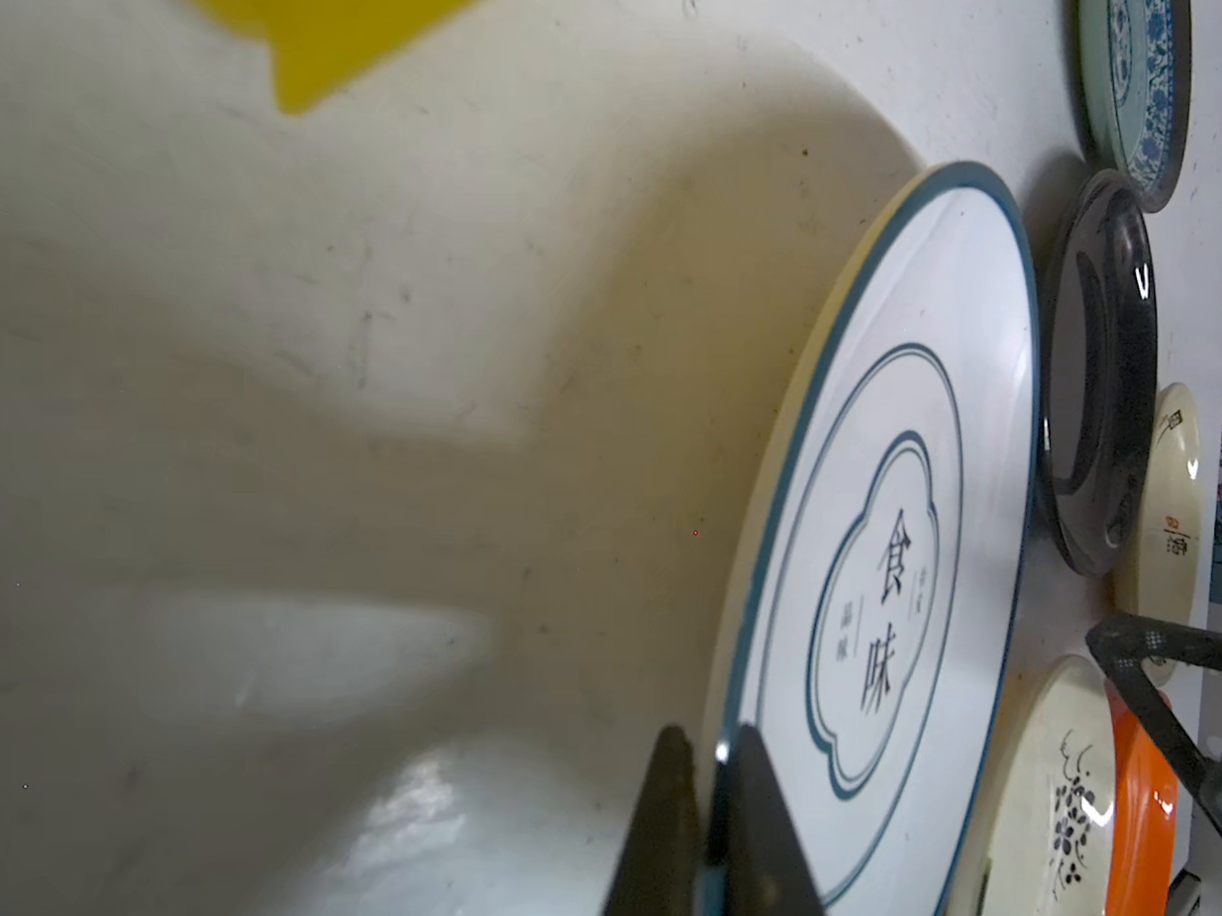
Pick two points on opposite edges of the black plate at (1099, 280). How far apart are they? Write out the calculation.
Real span ~ 14.5 cm
Opposite edges: (1097, 575), (1099, 173)
Span in pixels = sqrt((1099 - 1097)**2 + (575 - 173)**2) = 402 px
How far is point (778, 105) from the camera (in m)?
0.14
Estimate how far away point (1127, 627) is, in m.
0.21
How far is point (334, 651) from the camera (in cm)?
8.6
